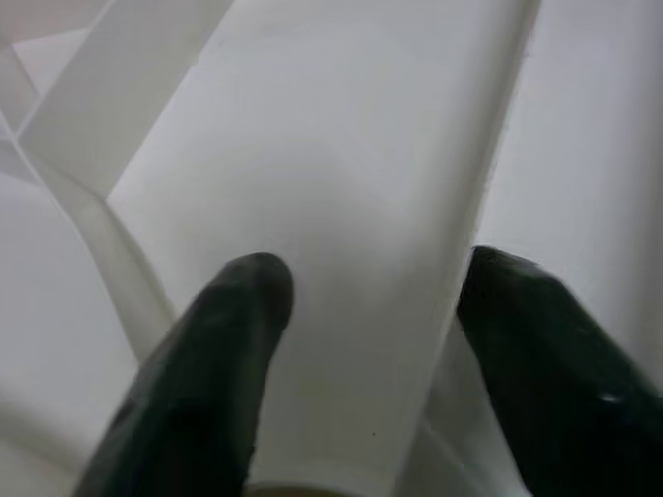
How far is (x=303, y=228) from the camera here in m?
0.126

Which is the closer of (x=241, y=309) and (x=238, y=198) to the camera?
(x=241, y=309)

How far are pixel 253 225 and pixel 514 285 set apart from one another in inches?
3.20

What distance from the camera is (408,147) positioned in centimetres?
12.2

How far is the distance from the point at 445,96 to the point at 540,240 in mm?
52

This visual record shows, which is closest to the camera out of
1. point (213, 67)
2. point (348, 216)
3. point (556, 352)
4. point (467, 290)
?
point (556, 352)

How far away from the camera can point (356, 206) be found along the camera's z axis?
0.406 ft

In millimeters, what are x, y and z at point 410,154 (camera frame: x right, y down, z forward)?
(22, -26, 120)

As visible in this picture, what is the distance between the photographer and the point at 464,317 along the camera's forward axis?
9.0 centimetres

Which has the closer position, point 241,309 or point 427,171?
point 241,309

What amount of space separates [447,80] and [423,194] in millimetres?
40

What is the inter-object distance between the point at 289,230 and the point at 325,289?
0.080 ft

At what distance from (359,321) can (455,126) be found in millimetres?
62

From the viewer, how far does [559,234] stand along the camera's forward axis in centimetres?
10.5

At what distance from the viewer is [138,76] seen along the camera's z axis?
0.158 m

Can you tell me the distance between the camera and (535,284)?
0.072 meters

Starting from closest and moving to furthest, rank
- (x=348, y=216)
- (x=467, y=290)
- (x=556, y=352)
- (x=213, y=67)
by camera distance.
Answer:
(x=556, y=352) < (x=467, y=290) < (x=348, y=216) < (x=213, y=67)

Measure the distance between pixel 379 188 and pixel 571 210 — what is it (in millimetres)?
50

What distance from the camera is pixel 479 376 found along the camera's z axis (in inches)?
3.41

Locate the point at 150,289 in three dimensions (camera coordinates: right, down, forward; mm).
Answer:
(-62, 15, 142)

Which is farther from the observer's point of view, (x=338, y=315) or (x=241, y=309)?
(x=338, y=315)

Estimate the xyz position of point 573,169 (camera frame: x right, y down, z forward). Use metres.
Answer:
(0.063, -0.020, 0.111)

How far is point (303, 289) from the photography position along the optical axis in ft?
0.362
